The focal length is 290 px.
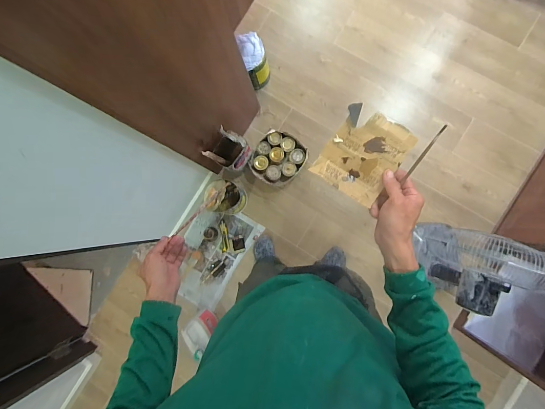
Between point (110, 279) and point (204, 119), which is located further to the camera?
point (110, 279)

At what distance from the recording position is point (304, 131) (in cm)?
151.8

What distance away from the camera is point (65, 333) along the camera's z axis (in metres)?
1.38

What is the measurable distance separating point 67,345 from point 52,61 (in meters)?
1.40

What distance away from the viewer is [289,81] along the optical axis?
4.998 ft

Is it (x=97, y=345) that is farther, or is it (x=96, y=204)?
(x=97, y=345)

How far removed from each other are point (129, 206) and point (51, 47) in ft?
2.18

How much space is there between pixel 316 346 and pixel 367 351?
0.255ft

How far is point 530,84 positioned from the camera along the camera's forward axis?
1.37 metres

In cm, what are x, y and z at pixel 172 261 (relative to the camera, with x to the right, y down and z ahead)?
(-21.5, 12.2, 61.7)

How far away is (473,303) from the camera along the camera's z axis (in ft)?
3.13

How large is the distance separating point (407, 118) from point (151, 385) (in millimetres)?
1510

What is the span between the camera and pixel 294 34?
1.52 m

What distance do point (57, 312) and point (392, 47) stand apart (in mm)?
2058

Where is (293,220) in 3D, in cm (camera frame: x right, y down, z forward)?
(10.8, 8.4, 149.2)

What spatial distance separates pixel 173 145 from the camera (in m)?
1.07

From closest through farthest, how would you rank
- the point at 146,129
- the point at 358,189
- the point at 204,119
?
the point at 358,189, the point at 146,129, the point at 204,119

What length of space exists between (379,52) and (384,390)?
1.58m

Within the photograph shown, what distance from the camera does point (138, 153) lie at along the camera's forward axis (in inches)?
39.45

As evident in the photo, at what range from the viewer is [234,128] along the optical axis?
1311 mm

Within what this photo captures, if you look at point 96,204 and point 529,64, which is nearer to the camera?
point 96,204

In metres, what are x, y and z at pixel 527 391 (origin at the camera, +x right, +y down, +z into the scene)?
(1.085, 0.796, 1.223)

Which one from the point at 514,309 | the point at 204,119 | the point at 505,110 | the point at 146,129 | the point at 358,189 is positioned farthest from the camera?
the point at 505,110
